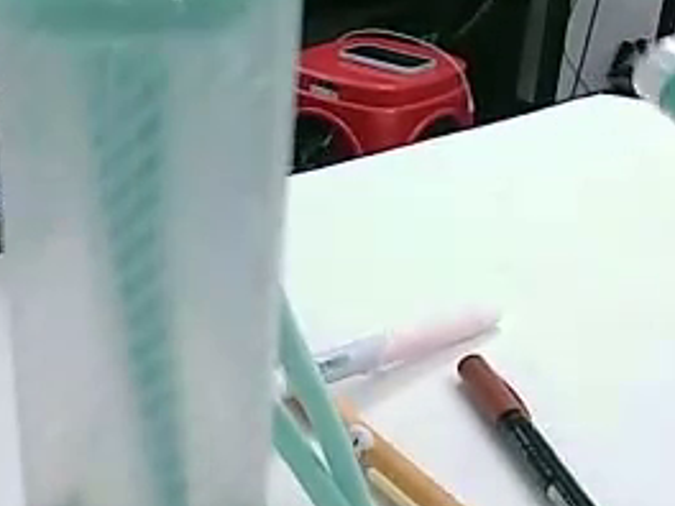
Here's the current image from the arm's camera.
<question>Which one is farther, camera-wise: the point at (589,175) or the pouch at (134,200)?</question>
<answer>The point at (589,175)</answer>
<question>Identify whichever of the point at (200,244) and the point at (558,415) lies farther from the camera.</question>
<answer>The point at (558,415)</answer>
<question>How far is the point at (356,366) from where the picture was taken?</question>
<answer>45.6 centimeters</answer>
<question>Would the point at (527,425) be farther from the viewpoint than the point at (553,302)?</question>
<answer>No</answer>
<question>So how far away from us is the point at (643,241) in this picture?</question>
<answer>59.1 centimeters</answer>
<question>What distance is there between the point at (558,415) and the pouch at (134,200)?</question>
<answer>36.7 centimeters</answer>
